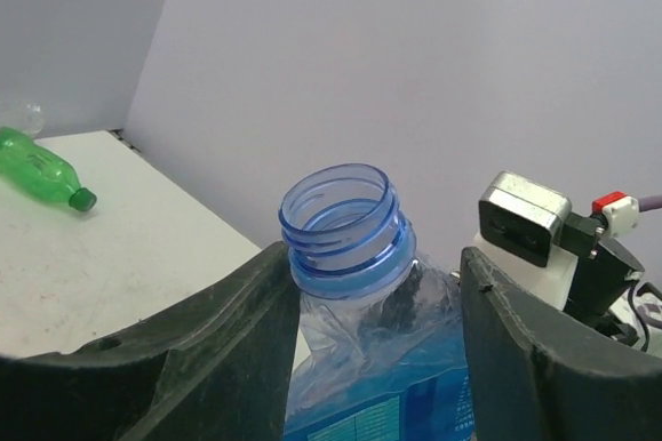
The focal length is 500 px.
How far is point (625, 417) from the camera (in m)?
0.044
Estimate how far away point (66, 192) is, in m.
0.668
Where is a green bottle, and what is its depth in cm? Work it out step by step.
Location: (25, 162)
Opposite edges: (25, 190), (50, 152)
Span in the image = √((50 − 25)² + (190 − 152)²) = 45 px
Real span ≈ 6.1 cm
Depth = focal length × real span ÷ span in the image = 500 × 6.1 ÷ 45 = 67.8 cm
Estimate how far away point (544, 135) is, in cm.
73.7
